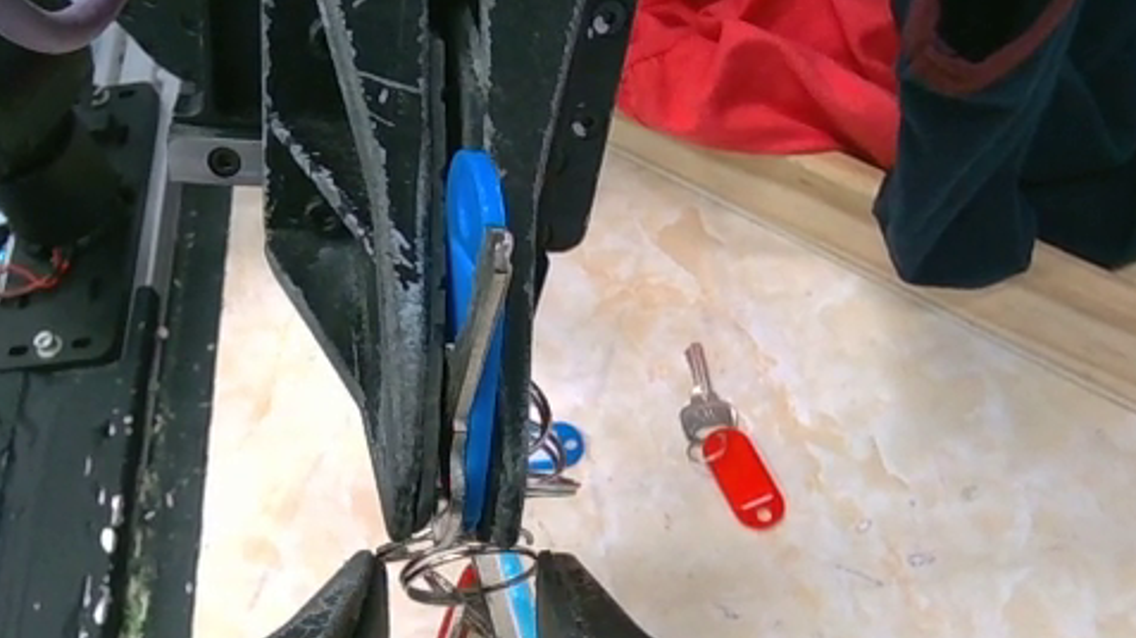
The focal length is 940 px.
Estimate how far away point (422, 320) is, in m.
0.114
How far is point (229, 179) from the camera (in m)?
0.172
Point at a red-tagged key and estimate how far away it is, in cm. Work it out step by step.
Pixel: (732, 458)
Endpoints: (715, 429), (771, 524)
Apparent span = sqrt((771 - 715)^2 + (524 - 429)^2) = 110 px
Physical span: about 4.8 cm
Depth = focal length * physical span / apparent span = 940 * 4.8 / 110 = 41.0 cm
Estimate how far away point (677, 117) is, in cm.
42.4
